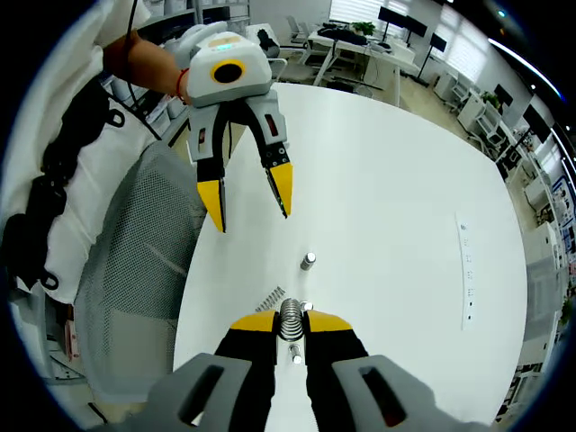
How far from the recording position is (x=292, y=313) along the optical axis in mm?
107

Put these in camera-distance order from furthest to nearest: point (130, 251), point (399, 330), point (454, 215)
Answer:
point (454, 215) > point (399, 330) > point (130, 251)

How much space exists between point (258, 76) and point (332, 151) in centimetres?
31.1

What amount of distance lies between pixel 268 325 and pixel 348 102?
665mm

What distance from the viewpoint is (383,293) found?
0.282 m

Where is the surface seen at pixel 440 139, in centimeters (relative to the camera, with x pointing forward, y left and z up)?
(49.5, -55.7, 31.0)

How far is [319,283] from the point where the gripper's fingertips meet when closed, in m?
0.171

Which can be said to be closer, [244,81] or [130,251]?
[244,81]

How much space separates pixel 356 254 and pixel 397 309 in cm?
12.8

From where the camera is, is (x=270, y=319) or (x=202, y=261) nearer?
(x=270, y=319)

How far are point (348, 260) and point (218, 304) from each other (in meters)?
0.227

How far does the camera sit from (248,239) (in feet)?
1.030

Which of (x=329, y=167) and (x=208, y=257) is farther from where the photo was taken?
(x=329, y=167)

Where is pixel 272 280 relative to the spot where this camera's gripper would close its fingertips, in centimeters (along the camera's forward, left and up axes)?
(16.2, 3.5, -2.9)

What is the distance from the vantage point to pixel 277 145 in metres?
0.164

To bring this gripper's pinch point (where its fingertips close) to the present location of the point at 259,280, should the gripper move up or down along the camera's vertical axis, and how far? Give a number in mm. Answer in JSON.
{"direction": "down", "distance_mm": 29}

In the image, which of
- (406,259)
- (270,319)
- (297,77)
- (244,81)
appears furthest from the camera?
(297,77)

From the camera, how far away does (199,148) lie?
152mm

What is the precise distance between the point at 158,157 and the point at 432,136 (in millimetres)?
799

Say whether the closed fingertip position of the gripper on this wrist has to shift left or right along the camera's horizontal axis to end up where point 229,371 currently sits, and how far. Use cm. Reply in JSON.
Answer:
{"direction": "left", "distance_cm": 2.5}

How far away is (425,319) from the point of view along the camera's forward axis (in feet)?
0.844

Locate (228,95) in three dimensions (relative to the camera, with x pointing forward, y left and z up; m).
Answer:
(0.143, 0.060, 0.121)

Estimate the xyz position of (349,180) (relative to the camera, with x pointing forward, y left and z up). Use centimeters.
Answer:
(37.7, -12.1, 8.8)

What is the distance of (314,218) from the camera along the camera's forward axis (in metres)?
0.336

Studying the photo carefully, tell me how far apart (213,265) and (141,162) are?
21.0cm

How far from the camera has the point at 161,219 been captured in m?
0.271

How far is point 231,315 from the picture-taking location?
260mm
